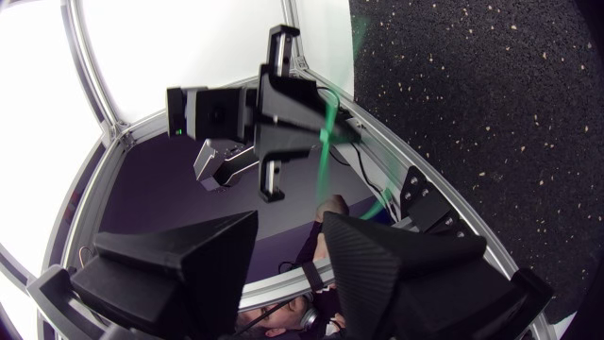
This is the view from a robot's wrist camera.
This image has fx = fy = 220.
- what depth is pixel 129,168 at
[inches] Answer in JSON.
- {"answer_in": 64}
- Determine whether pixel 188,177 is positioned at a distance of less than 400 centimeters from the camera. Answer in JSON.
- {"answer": true}
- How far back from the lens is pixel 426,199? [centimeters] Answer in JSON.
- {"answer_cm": 26}
